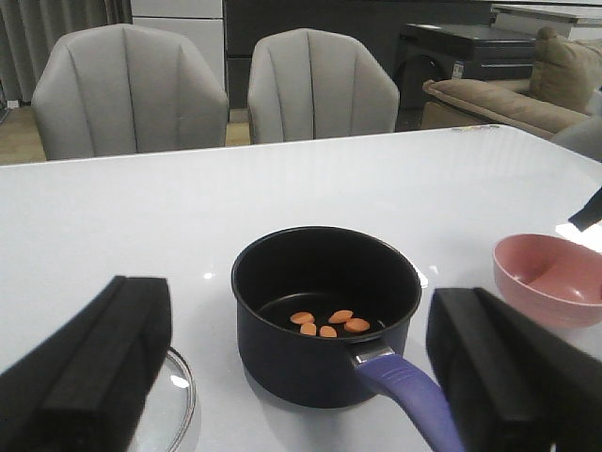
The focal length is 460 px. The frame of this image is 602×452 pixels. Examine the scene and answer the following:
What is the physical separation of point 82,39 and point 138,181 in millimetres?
624

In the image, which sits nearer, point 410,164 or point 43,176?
point 43,176

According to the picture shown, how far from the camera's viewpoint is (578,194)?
79.7 centimetres

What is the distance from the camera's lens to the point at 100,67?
3.897 feet

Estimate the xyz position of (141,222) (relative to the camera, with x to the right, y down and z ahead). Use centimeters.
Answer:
(-22.2, 2.4, 64.3)

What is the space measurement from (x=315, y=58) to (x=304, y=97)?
0.390 ft

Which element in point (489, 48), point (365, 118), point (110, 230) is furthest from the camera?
point (489, 48)

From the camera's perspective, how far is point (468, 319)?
9.5 centimetres

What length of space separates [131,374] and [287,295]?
1.424 ft

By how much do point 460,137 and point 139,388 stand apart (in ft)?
3.42

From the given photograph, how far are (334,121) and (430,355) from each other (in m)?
1.35

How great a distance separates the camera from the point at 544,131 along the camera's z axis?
1.48 m

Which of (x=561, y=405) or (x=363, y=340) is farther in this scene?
(x=363, y=340)

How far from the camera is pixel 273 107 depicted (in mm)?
1297

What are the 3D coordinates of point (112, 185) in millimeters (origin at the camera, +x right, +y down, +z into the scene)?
(-302, -32, 740)

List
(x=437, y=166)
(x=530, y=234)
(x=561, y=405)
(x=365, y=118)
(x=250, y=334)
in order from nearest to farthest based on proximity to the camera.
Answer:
(x=561, y=405)
(x=250, y=334)
(x=530, y=234)
(x=437, y=166)
(x=365, y=118)

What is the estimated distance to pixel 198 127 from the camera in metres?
1.25

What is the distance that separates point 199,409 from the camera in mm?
385

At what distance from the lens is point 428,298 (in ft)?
1.73

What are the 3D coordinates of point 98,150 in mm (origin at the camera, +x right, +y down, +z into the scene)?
(-534, -144, 1219)

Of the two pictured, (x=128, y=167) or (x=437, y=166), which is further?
(x=437, y=166)

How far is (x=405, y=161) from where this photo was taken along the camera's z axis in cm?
89.6

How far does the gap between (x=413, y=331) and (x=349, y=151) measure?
20.29 inches
